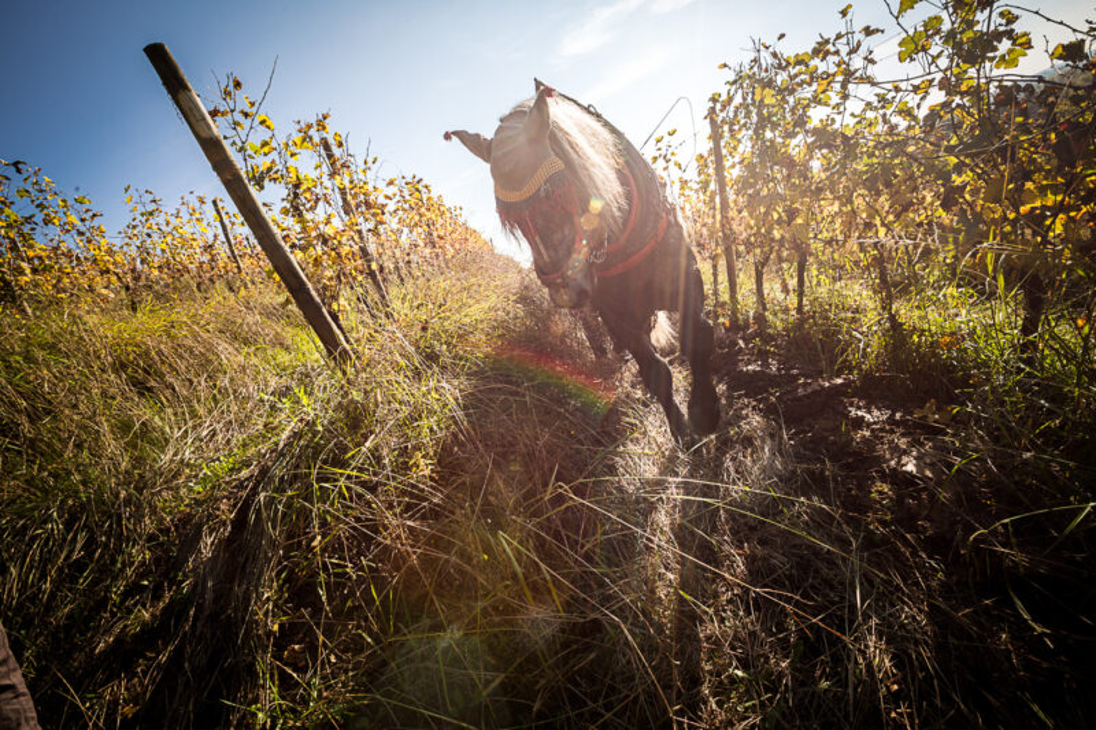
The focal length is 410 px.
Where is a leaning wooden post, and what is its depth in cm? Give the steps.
Position in the image: (245, 202)
Edge pixels: (152, 45), (344, 360)
Size in pixels = sqrt((344 - 152)^2 + (360 - 45)^2) = 369 px
Physical size: about 152.4 cm
Depth = focal length * physical size / size in pixels = 410 * 152.4 / 369 = 169.3 cm
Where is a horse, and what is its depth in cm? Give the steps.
Position in the image: (603, 238)
Edge pixels: (518, 104), (718, 422)
Size in pixels = sqrt((718 - 518)^2 + (422 - 104)^2) = 376 px
Physical size: about 163.0 cm
Depth = focal length * physical size / size in pixels = 410 * 163.0 / 376 = 177.7 cm
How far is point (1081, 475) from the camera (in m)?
1.064
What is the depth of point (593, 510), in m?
1.441
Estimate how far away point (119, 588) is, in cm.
125.7
